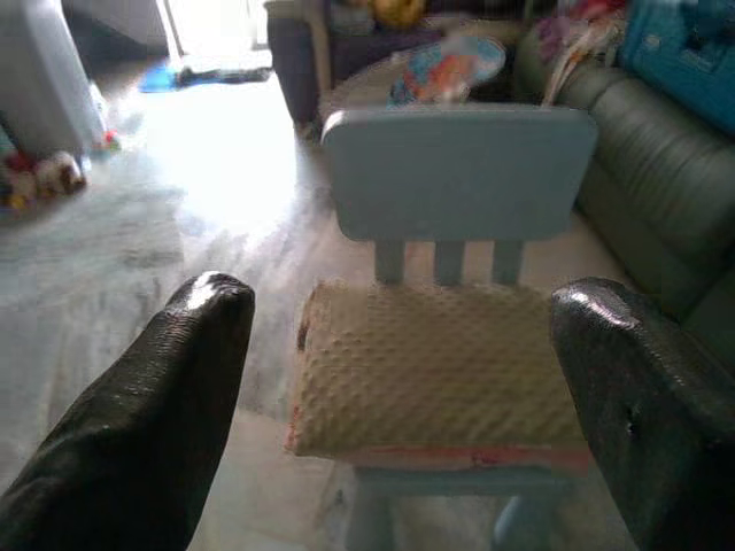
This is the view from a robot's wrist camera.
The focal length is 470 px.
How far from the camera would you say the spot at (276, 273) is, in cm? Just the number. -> 133.7
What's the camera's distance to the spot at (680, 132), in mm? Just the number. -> 1019
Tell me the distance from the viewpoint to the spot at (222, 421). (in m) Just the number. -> 0.085
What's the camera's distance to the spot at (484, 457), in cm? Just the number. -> 57.4
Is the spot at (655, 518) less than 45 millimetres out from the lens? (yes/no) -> no
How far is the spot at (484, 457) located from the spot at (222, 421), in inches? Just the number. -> 21.7
